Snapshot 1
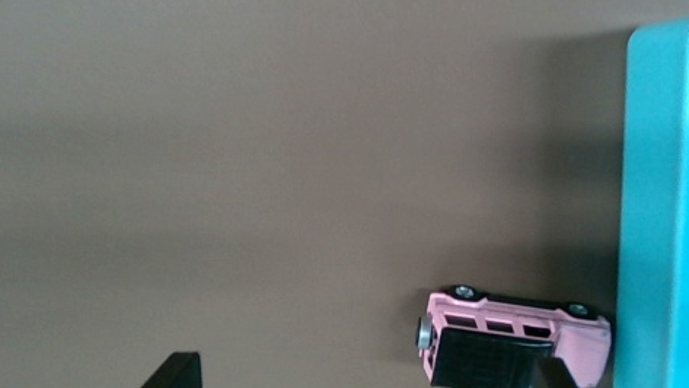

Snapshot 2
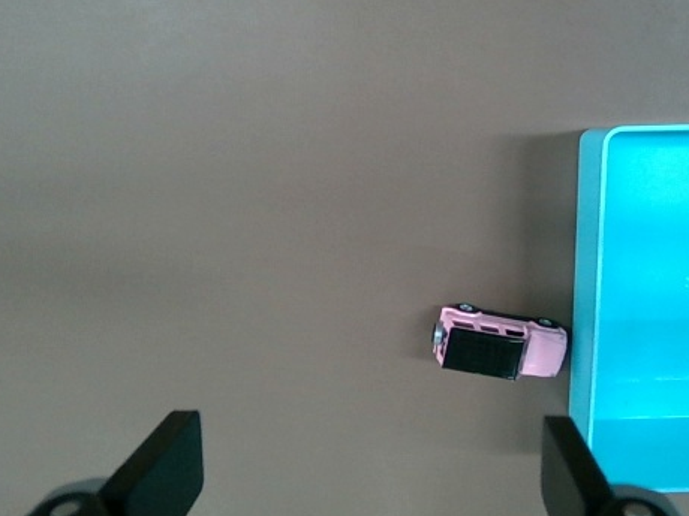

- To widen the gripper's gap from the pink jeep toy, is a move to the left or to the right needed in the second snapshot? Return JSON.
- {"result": "left"}
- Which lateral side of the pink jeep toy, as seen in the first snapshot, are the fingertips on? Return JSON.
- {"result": "left"}
